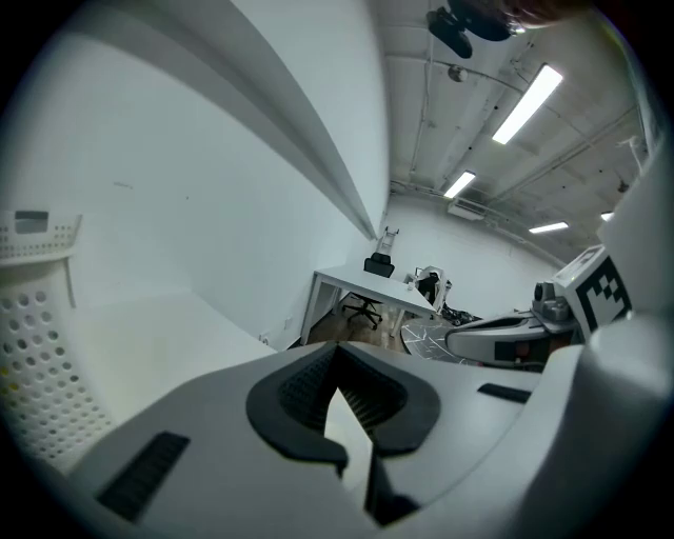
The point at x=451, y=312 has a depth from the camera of 3.48 metres.
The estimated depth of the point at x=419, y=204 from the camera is 4.37 metres.
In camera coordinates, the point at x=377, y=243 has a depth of 4.77 metres.
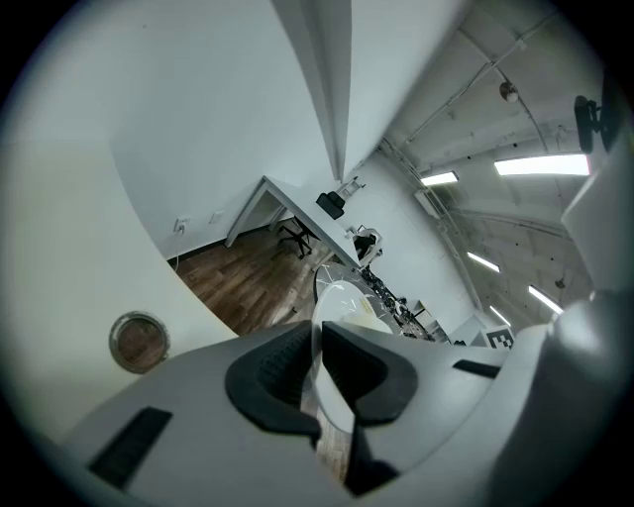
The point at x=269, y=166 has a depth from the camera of 0.98 metres.
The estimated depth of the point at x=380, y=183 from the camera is 4.19 metres.
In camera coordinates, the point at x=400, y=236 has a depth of 4.49 metres.
